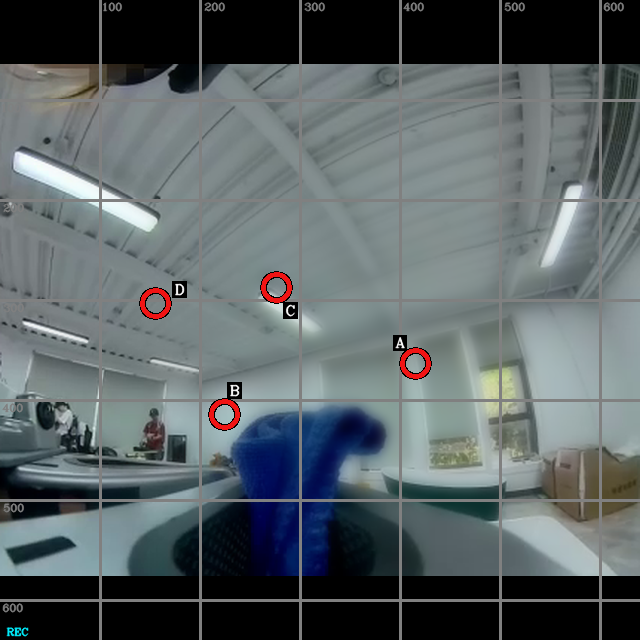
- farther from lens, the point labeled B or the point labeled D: The point labeled B.
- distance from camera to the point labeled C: 9.4 feet.
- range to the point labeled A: 11.8 feet.
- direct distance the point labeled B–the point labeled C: 12.0 feet.
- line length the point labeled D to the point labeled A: 13.5 feet.
